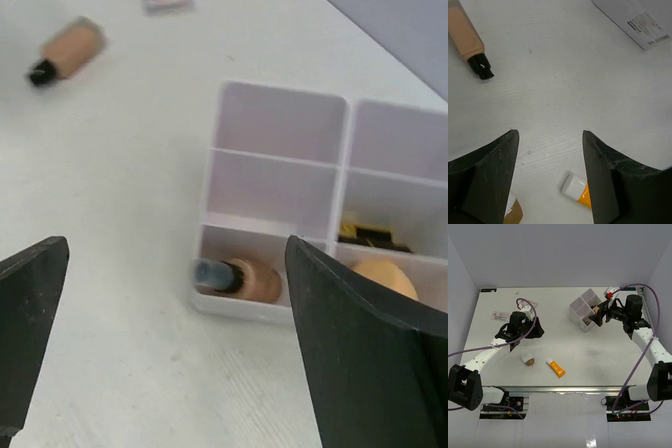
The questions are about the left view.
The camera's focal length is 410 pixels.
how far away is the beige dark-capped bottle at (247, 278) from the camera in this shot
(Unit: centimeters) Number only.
30.9
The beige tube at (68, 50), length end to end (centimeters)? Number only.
10.1
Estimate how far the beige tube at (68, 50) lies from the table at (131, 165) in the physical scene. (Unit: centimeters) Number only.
15.0
